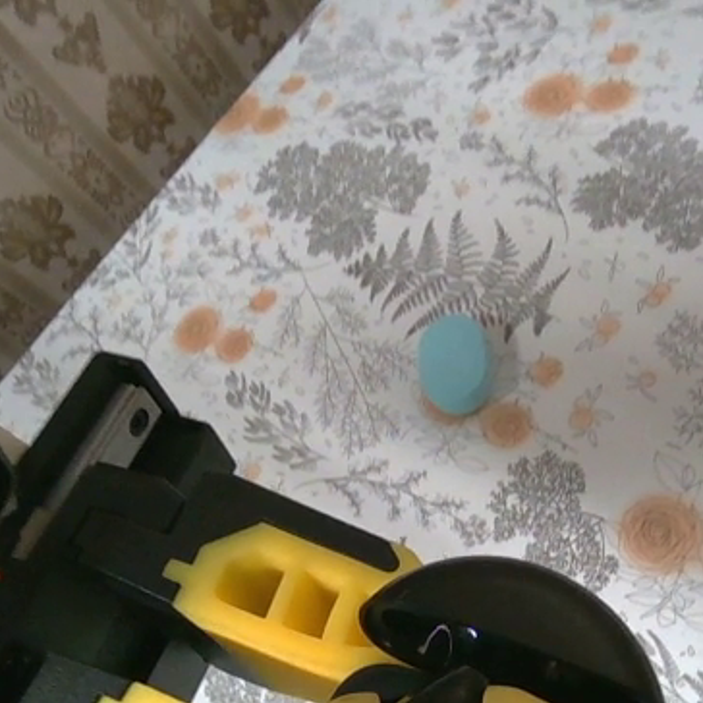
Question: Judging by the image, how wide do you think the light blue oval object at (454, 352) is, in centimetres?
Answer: Maybe 4.3 centimeters.

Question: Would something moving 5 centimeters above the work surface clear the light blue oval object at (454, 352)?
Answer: Yes

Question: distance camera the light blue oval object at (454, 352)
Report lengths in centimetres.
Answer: That's 43.9 centimeters.

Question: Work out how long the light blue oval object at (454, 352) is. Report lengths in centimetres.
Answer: Somewhere around 6.0 centimeters.

